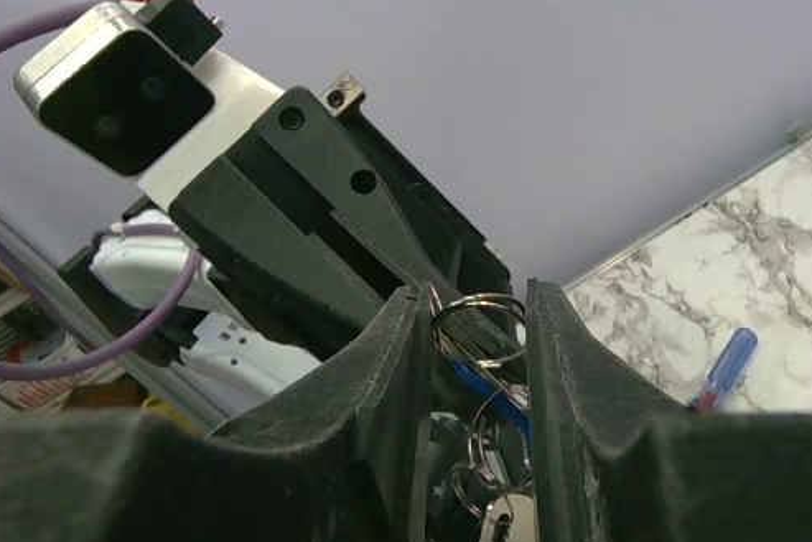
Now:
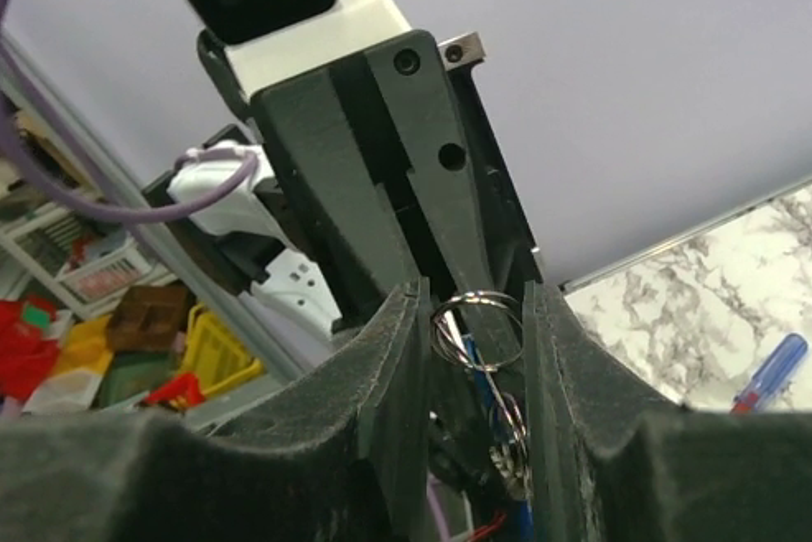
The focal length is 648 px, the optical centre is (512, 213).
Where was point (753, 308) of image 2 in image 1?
[701, 310]
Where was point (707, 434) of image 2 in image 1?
on the gripper
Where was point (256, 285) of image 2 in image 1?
[184, 351]
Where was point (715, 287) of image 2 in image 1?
[662, 295]
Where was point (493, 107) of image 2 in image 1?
[419, 145]
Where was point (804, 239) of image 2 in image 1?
[741, 236]
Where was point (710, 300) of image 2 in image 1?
[659, 308]
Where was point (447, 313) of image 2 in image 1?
moved
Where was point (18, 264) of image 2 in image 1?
out of view
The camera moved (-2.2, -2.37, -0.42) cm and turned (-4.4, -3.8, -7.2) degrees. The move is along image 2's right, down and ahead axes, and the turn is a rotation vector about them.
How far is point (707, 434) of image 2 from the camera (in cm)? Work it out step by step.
Same point in image 1: it moves with the camera, so can't triangulate
Depth by eye: about 3.2 cm
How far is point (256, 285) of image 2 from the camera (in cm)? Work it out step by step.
Same point in image 1: (184, 351)
Lens distortion: small
With the camera's turn undone = (184, 351) rotated by (4.4, 3.8, 7.2) degrees = (228, 259)
Parallax in x = 228 - 256 = -28 px
Pixels from centre = 228 - 512 = -284 px
Depth = (focal length * move right - pixels from centre * move ahead) / parallax = (648 * (-2.2) - (-284) * (-0.42)) / (-28) = (-1425.6 - 119.28) / (-28) = -1544.88 / (-28) = 55.2 cm
